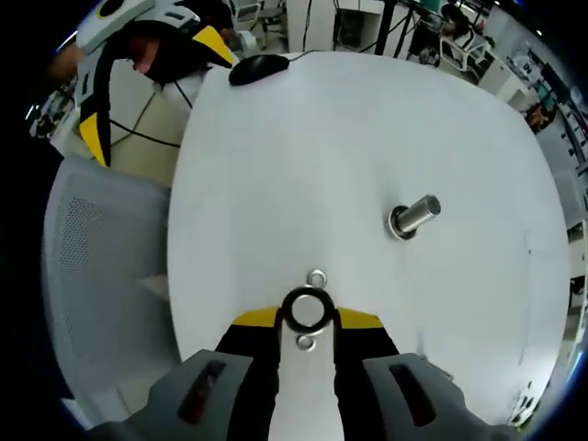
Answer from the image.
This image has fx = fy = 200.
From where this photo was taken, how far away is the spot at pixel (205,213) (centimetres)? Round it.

20 centimetres

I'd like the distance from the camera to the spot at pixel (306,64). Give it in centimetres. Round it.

27 centimetres

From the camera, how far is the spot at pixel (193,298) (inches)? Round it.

7 inches

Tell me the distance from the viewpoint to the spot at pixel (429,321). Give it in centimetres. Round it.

16 centimetres

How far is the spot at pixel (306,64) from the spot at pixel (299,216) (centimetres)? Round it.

29 centimetres

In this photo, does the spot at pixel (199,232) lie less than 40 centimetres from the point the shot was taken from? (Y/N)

Y

